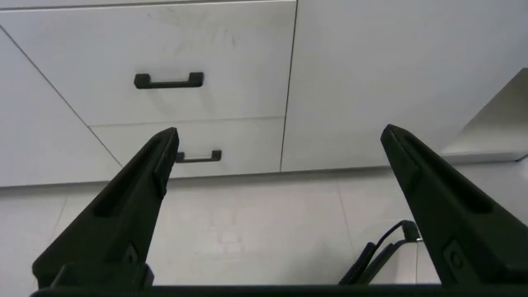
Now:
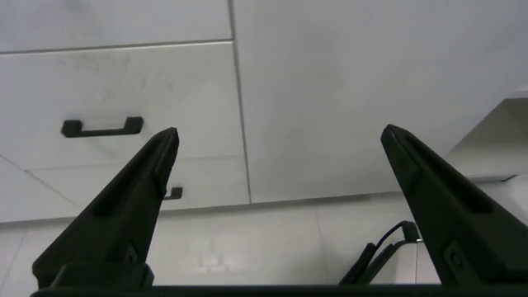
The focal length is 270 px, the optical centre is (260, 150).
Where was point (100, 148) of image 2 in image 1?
[158, 104]
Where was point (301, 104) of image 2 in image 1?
[343, 65]
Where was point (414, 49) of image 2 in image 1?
[448, 13]
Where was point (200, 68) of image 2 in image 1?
[263, 25]
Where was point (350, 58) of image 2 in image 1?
[391, 21]
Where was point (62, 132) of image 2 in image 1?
[134, 83]
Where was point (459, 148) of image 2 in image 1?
[475, 128]
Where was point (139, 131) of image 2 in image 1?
[200, 84]
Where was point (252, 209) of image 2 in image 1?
[277, 183]
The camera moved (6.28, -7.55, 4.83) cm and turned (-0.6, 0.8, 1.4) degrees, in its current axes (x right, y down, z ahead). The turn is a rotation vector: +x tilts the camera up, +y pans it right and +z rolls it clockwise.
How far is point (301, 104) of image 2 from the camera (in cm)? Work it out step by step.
Same point in image 1: (343, 65)
Lens distortion: small
With the camera's turn undone = (343, 65) rotated by (0.6, -0.8, -1.4) degrees = (337, 60)
Disparity in y = 60 − 104 = -44 px
Pixels from centre = 60 − 150 = -90 px
Depth = (focal length × move down − pixels from centre × move ahead) ÷ disparity = (270 × (-7.55) − (-90) × 4.83) ÷ (-44) = (-2038.5 − (-434.7)) ÷ (-44) = -1603.8 ÷ (-44) = 36.4 cm
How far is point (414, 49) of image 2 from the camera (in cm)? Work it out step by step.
Same point in image 1: (448, 13)
Lens distortion: small
With the camera's turn undone = (448, 13) rotated by (0.6, -0.8, -1.4) degrees = (440, 6)
Disparity in y = 6 − 49 = -43 px
Pixels from centre = 6 − 150 = -144 px
Depth = (focal length × move down − pixels from centre × move ahead) ÷ disparity = (270 × (-7.55) − (-144) × 4.83) ÷ (-43) = (-2038.5 − (-695.52)) ÷ (-43) = -1342.98 ÷ (-43) = 31.2 cm
